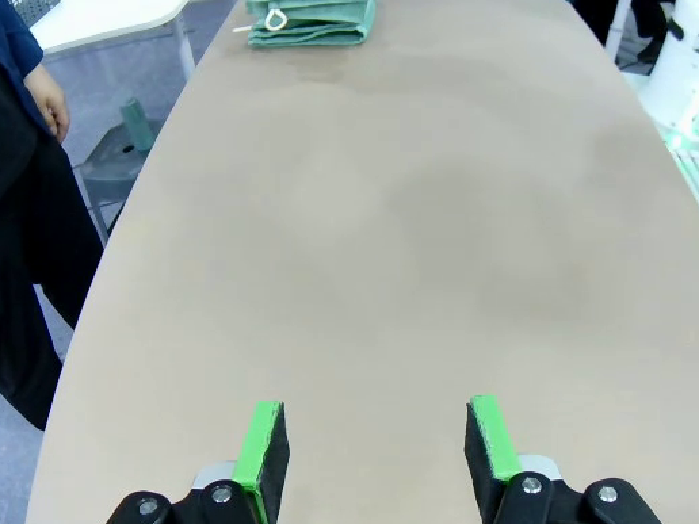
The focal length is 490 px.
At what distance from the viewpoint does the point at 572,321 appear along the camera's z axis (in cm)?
35.5

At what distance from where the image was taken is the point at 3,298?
628mm

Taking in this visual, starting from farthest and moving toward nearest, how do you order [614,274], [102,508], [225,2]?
[225,2], [614,274], [102,508]

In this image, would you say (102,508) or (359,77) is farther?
(359,77)

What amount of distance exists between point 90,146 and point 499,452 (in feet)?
7.908

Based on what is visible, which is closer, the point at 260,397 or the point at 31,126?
the point at 260,397

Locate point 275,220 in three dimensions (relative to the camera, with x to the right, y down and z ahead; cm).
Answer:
(-6.7, -3.8, 43.9)

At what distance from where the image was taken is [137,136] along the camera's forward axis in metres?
1.264

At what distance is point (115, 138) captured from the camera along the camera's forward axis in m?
1.340

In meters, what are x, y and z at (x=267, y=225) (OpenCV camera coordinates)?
(-0.073, -0.033, 0.435)

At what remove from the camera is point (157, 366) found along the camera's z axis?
13.90 inches

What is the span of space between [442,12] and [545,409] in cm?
63.8

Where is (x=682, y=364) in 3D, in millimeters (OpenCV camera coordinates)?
(263, 79, 321)

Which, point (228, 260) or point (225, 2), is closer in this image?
point (228, 260)

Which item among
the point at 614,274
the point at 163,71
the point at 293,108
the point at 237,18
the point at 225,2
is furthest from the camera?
the point at 225,2

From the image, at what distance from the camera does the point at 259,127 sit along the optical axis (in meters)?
0.530

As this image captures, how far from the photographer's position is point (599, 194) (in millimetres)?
440

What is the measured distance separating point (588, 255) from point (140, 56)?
294.2 centimetres

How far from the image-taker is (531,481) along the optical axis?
95 mm

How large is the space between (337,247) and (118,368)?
0.679 feet

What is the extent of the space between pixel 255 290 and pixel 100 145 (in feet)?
3.969

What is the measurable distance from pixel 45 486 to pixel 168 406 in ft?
0.401

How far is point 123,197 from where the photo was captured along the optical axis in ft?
4.178
